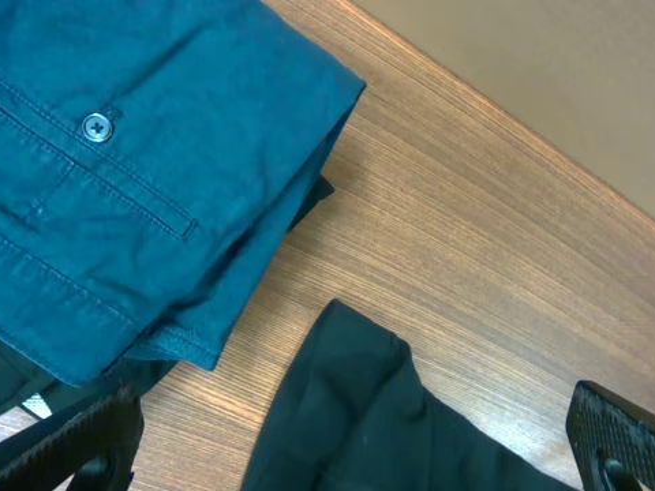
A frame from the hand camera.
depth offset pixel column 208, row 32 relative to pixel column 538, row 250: -19.0 cm.
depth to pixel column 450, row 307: 40.9 cm.
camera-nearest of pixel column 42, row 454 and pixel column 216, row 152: Pixel column 42, row 454.
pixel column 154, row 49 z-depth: 25.3 cm.
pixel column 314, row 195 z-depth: 34.5 cm.
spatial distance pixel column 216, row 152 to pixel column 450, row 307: 25.8 cm.
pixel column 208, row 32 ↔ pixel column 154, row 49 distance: 3.1 cm.
